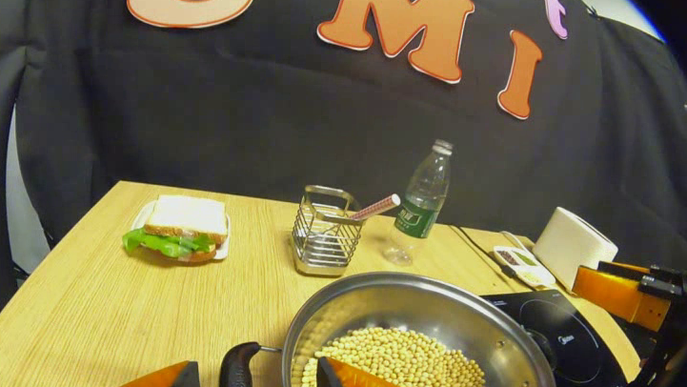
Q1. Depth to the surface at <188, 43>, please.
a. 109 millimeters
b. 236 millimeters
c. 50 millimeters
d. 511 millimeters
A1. d

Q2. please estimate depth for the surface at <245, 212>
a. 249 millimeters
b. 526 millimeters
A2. b

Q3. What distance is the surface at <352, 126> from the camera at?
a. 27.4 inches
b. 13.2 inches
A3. a

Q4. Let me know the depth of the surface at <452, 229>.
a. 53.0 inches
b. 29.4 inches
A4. b

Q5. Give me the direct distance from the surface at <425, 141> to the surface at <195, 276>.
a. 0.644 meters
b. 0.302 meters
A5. a

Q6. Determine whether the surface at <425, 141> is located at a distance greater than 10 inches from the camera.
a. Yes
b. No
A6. a

